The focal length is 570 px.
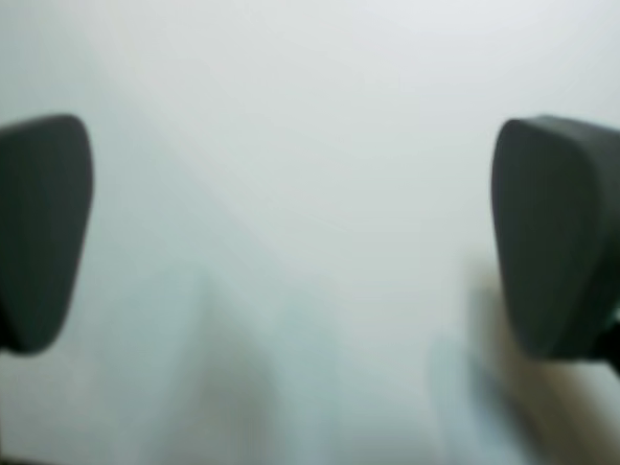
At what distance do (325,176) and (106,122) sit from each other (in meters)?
0.112

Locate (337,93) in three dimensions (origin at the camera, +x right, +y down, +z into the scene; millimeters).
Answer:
(10, -54, 219)

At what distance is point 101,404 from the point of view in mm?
282

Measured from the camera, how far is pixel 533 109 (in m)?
0.194

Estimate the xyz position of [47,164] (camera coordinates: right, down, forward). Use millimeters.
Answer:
(-41, -11, 87)

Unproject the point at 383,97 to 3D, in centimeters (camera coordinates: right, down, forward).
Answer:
(2.7, -5.1, 21.2)

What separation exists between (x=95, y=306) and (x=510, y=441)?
0.629 feet

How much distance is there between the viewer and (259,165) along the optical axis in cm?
23.5

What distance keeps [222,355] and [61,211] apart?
17.2 centimetres

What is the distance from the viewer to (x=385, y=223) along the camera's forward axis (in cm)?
21.9

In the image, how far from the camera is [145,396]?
27.2 centimetres

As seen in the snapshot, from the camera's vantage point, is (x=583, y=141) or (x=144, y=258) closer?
(x=583, y=141)

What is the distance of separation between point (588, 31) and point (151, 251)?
7.73 inches

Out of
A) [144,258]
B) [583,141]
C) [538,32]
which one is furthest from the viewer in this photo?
[144,258]

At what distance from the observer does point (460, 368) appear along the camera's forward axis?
21.6 centimetres

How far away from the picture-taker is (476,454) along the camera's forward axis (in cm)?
21.7

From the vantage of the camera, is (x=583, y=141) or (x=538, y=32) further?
(x=538, y=32)

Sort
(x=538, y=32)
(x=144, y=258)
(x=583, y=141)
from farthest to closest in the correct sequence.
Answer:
(x=144, y=258) → (x=538, y=32) → (x=583, y=141)

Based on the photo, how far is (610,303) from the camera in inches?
2.82

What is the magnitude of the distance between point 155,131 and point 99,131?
3.2 cm

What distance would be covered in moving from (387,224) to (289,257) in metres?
0.044

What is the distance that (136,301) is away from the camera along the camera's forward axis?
267mm

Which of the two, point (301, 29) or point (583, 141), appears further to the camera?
point (301, 29)
